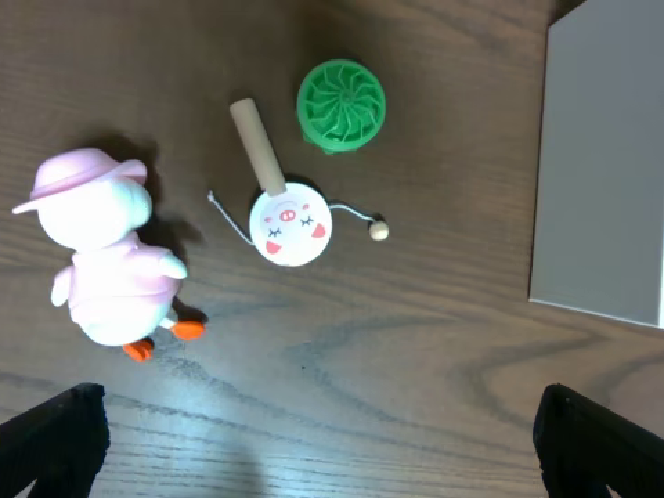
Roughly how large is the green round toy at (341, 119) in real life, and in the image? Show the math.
True span ≈ 5.2 cm
Opposite edges: (341, 60), (341, 151)
Span in the image = 151 − 60 = 91 px
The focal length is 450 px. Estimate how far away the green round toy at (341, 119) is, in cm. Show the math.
Depth = focal length × true span ÷ span in the image = 450 × 5.2 ÷ 91 = 25.7 cm
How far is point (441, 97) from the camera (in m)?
0.29
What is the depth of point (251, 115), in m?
0.26
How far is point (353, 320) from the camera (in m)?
0.29
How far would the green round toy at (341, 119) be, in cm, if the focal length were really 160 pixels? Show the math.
Depth = focal length × true span ÷ span in the image = 160 × 5.2 ÷ 91 = 9.1 cm
